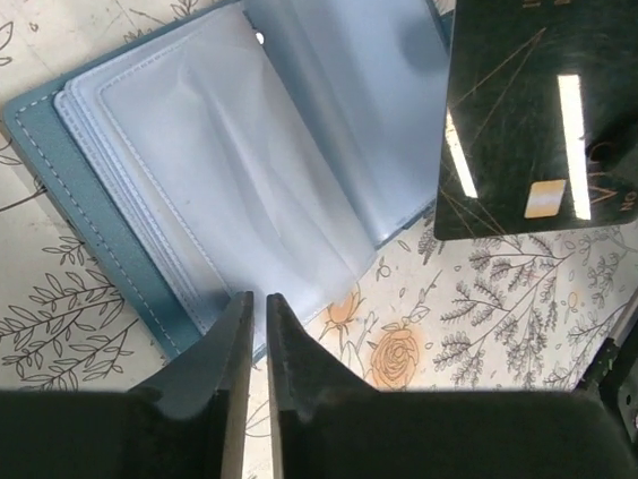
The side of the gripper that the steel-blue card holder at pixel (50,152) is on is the left.
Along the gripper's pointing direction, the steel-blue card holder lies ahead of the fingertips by 0.017m.
